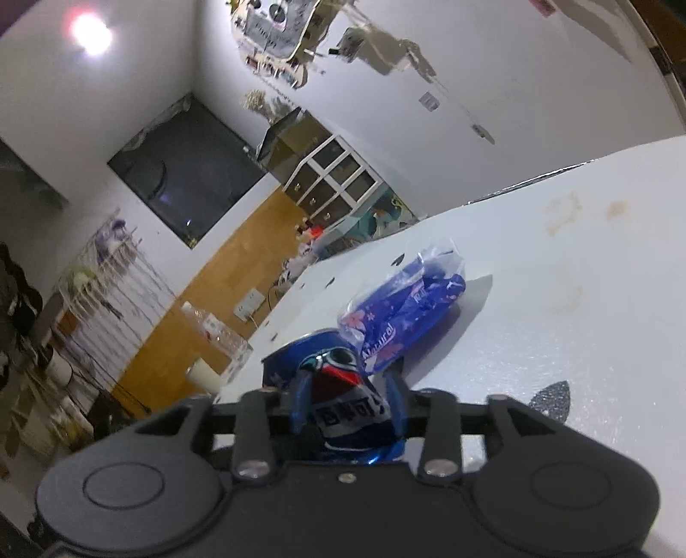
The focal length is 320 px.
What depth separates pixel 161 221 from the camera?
4.741 feet

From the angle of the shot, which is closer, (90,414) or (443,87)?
(443,87)

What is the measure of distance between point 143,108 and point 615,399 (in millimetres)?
2055

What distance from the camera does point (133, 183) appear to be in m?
1.394

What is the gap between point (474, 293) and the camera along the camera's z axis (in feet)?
0.863

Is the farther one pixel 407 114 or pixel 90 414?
pixel 90 414

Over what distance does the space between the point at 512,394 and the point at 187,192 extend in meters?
1.801

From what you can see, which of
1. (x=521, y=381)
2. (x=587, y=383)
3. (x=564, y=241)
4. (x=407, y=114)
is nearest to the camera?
(x=587, y=383)

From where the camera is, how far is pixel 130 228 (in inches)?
53.69

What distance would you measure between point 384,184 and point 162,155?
1281 millimetres

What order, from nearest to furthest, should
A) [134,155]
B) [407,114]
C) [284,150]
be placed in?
[407,114] < [284,150] < [134,155]

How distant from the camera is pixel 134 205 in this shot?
4.528 ft

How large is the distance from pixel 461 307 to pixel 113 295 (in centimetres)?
168.1

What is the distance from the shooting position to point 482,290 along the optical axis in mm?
255

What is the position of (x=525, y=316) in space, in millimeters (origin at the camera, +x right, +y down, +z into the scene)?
(119, 12, 194)

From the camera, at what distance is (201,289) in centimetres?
151.2

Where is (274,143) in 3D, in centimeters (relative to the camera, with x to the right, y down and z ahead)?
(-31.7, -64.4, 119.1)

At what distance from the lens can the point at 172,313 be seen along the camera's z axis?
1.449m

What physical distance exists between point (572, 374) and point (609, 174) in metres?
0.191

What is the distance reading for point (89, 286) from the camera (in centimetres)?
124.7

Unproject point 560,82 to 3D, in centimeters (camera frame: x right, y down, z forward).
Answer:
(50.2, -51.7, 50.7)

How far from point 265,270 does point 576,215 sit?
1.553m

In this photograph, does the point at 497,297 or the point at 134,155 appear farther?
the point at 134,155
